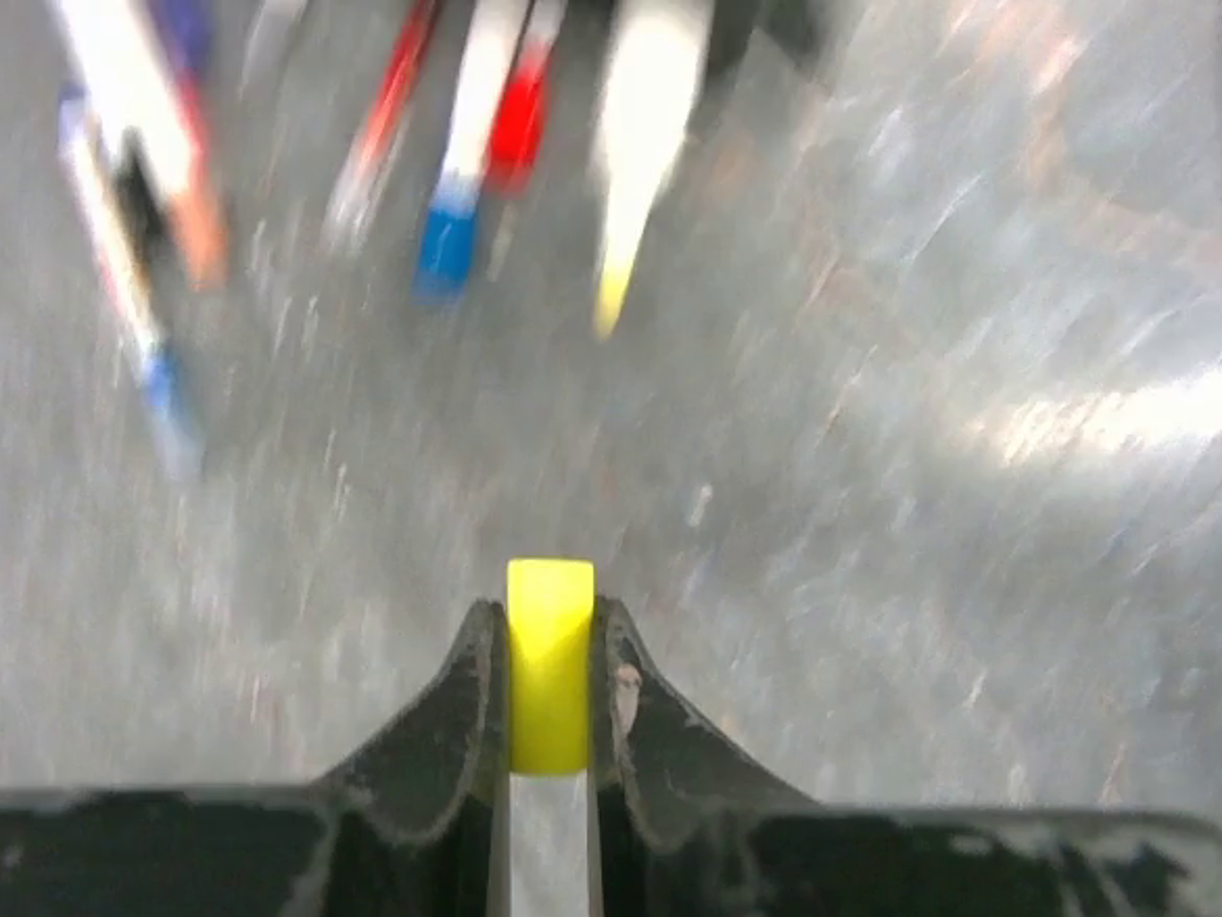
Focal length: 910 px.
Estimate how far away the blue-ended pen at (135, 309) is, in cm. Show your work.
Actual size ≈ 14.5 cm
Edge pixels: (63, 90), (191, 477)
Size in the image = √((191 − 63)² + (477 − 90)²) = 408 px
Depth = focal length × actual size ÷ size in the image = 910 × 14.5 ÷ 408 = 32.3 cm
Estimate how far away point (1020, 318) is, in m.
0.265
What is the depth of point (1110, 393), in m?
0.264
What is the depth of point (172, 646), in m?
0.370
